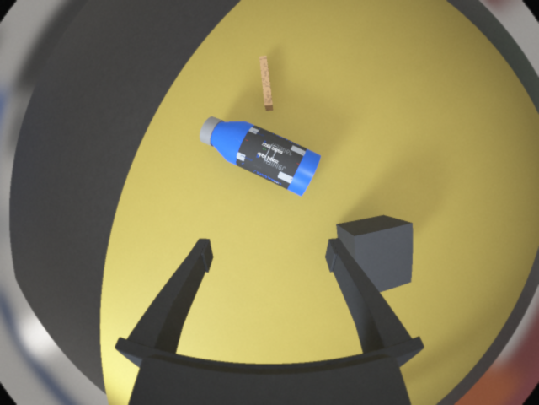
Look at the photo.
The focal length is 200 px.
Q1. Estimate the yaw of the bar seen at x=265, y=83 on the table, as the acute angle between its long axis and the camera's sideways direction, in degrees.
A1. 84°

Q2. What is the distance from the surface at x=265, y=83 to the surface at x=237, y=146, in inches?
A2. 3.4 inches

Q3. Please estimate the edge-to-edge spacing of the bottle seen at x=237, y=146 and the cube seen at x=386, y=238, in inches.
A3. 2.1 inches

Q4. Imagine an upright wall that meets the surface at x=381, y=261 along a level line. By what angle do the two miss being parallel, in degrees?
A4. 90°

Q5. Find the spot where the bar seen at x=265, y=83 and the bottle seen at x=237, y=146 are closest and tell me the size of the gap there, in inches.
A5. 1.1 inches

